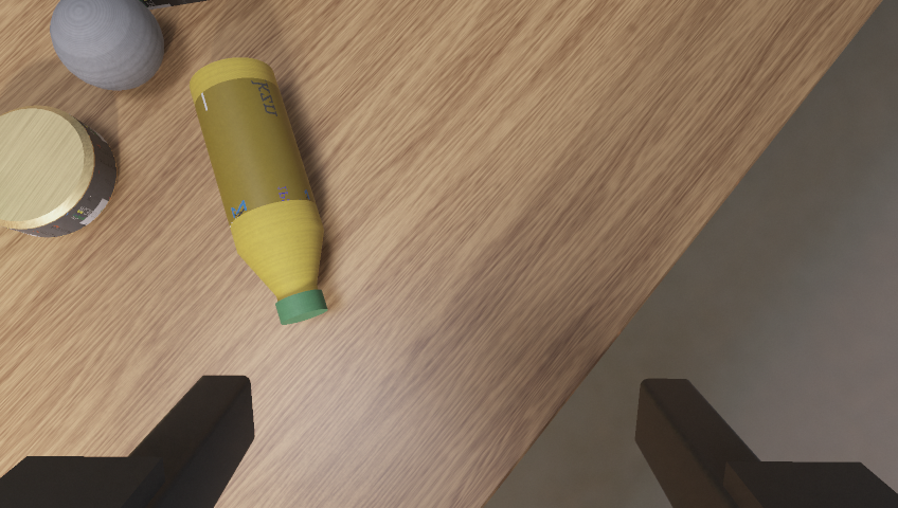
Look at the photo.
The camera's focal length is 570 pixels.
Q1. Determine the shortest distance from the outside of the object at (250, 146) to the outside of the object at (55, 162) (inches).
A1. Roughly 2.8 inches

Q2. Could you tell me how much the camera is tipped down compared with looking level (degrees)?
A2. Roughly 80 degrees

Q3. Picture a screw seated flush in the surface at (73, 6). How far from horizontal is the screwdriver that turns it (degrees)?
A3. Roughly 81 degrees

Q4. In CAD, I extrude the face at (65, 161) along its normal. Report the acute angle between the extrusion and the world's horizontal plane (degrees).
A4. Roughly 90 degrees

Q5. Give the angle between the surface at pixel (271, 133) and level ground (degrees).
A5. Roughly 41 degrees

